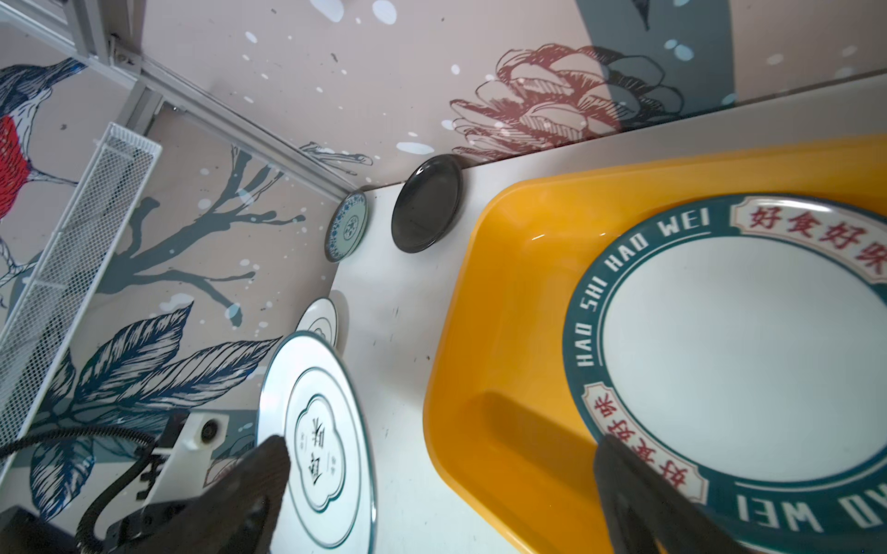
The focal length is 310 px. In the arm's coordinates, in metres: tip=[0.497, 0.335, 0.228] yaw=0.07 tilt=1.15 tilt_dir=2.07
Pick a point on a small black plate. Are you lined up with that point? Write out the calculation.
Small black plate: at (429, 199)
Where the gripper would land if lowered vertically: (614, 453)
Offset right in the picture ≈ -0.187 m
Offset up in the picture ≈ 0.327 m
Picture right, in the arm's axes = (cos(yaw), sin(yaw)) = (cos(0.07), sin(0.07)) = (0.998, 0.070)
Picture up, in the arm's axes = (-sin(yaw), cos(yaw)) = (-0.070, 0.998)
Move = offset right × picture right + offset up × picture up = -0.187 × (0.998, 0.070) + 0.327 × (-0.070, 0.998) = (-0.210, 0.313) m
New position = tip + move = (0.497, 0.335) + (-0.210, 0.313) = (0.287, 0.648) m
Distance to move = √((-0.210)² + 0.313²) = 0.377 m
Lined up (within 0.02 m)? 0.377 ≥ 0.02, so no
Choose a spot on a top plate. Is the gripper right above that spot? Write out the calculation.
Top plate: at (725, 345)
Where the gripper would land if lowered vertically: (614, 453)
Offset right in the picture ≈ 0.076 m
Offset up in the picture ≈ 0.053 m
Picture right, in the arm's axes = (cos(yaw), sin(yaw)) = (cos(0.07), sin(0.07)) = (0.998, 0.070)
Picture up, in the arm's axes = (-sin(yaw), cos(yaw)) = (-0.070, 0.998)
Move = offset right × picture right + offset up × picture up = 0.076 × (0.998, 0.070) + 0.053 × (-0.070, 0.998) = (0.072, 0.058) m
New position = tip + move = (0.497, 0.335) + (0.072, 0.058) = (0.569, 0.393) m
Distance to move = √(0.072² + 0.058²) = 0.092 m
Lined up (within 0.02 m)? 0.092 ≥ 0.02, so no
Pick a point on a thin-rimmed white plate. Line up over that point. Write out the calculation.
Thin-rimmed white plate: at (309, 410)
Where the gripper would land if lowered vertically: (614, 453)
Offset right in the picture ≈ -0.172 m
Offset up in the picture ≈ 0.029 m
Picture right, in the arm's axes = (cos(yaw), sin(yaw)) = (cos(0.07), sin(0.07)) = (0.998, 0.070)
Picture up, in the arm's axes = (-sin(yaw), cos(yaw)) = (-0.070, 0.998)
Move = offset right × picture right + offset up × picture up = -0.172 × (0.998, 0.070) + 0.029 × (-0.070, 0.998) = (-0.174, 0.017) m
New position = tip + move = (0.497, 0.335) + (-0.174, 0.017) = (0.323, 0.352) m
Distance to move = √((-0.174)² + 0.017²) = 0.175 m
Lined up already (within 0.02 m)? 0.175 ≥ 0.02, so no
